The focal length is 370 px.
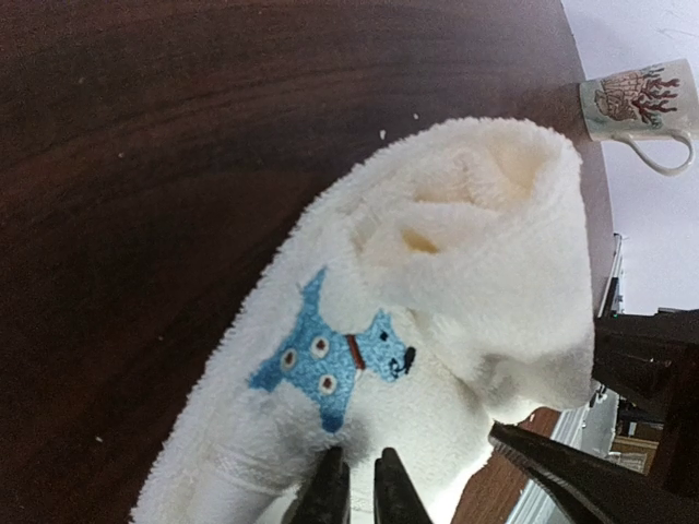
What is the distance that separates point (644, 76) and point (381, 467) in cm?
43.8

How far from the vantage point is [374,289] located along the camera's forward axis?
0.091 m

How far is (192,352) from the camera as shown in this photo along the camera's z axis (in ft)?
0.250

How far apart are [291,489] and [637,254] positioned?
673mm

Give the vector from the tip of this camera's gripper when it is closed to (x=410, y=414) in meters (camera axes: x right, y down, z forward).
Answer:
(0.014, -0.011, 0.011)

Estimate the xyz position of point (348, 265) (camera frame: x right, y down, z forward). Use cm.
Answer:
(-0.2, -0.2, 8.9)

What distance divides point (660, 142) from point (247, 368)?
57.3cm

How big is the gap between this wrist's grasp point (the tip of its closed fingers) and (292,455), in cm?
2.4

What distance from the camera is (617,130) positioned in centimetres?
31.9

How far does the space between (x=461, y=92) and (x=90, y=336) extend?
0.546ft

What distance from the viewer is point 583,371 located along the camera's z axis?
100mm

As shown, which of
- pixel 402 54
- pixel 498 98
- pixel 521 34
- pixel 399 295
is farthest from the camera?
pixel 521 34

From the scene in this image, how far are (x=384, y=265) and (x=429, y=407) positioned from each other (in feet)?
0.165

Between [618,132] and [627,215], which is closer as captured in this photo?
[618,132]

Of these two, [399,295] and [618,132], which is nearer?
[399,295]

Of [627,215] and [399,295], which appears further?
[627,215]

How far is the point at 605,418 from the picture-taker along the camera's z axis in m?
0.514

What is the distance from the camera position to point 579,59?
14.37 inches

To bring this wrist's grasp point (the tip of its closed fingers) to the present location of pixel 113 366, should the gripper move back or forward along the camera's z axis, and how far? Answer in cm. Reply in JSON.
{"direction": "back", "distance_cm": 3.0}

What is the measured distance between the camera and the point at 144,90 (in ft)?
0.213

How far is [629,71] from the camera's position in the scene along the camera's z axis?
0.291 metres

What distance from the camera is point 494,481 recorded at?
0.192m

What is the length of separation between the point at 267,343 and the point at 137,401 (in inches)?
1.29

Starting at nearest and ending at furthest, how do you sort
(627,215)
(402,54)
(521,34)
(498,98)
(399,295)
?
(399,295)
(402,54)
(498,98)
(521,34)
(627,215)

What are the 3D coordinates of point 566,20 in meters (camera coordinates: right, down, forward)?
(0.267, -0.325, 0.344)

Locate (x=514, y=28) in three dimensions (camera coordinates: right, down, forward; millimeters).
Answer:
(111, -174, 206)

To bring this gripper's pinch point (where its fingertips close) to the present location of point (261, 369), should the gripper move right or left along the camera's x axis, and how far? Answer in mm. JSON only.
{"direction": "left", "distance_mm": 22}
